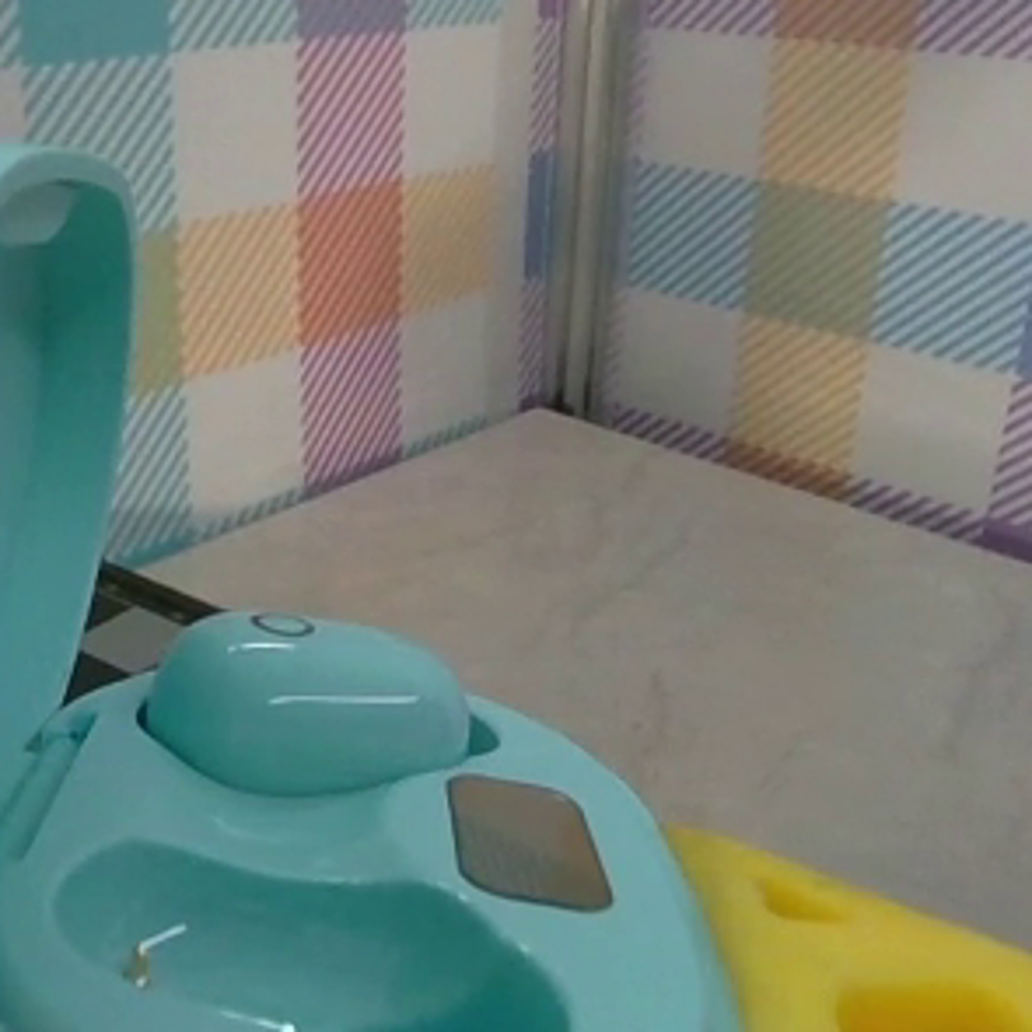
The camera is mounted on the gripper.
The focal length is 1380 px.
> Toward which side of the image, left or right, must the seated earbud move to be horizontally centred?
Right
> In the frame, which way do you look from the charging case located at <421, 1005> to find the seated earbud: down or up?
Up
